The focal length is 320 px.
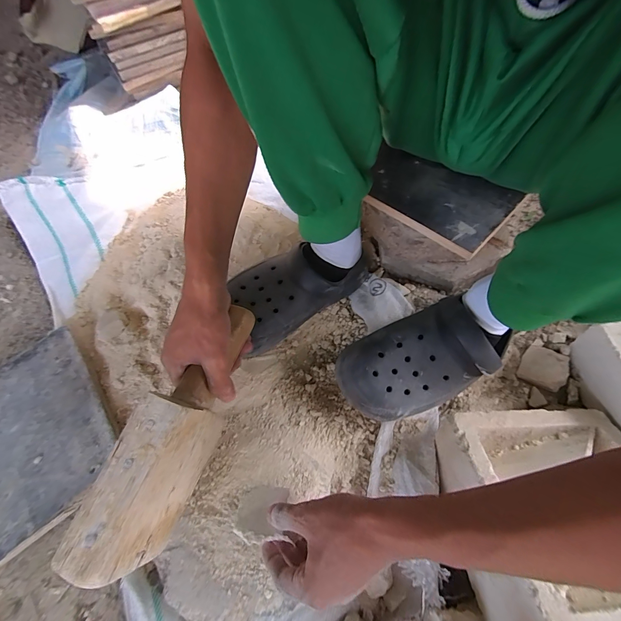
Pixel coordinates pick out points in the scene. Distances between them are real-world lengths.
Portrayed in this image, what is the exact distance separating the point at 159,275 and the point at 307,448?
0.339 metres

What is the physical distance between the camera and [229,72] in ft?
0.770

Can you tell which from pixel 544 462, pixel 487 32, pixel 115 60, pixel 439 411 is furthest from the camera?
pixel 115 60

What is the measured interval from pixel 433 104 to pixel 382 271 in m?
0.254

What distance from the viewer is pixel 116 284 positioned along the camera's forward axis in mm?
529

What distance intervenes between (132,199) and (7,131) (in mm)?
412

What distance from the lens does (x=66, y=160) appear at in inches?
27.58

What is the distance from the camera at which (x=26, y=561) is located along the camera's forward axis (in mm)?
395

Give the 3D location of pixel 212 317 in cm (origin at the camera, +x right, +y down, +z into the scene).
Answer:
(-9.4, 0.6, 31.3)

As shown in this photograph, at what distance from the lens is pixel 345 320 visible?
520 mm

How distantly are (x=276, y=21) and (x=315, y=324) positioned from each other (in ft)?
1.265

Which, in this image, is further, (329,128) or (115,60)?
(115,60)

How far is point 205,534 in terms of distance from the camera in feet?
1.138

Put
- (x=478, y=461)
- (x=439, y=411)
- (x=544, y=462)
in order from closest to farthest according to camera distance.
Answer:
(x=478, y=461)
(x=544, y=462)
(x=439, y=411)

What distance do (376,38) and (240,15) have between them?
0.079 metres

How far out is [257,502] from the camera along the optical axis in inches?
13.08

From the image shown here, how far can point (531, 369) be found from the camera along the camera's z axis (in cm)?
45.7

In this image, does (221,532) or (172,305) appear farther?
(172,305)

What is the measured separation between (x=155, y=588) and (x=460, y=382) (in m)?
0.431

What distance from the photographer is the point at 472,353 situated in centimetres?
36.9

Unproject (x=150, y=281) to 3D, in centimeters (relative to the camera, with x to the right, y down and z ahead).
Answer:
(-24.8, -4.5, 50.0)

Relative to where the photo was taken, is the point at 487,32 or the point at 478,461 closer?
the point at 487,32

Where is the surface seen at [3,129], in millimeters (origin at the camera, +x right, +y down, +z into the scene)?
(-717, -422, 756)
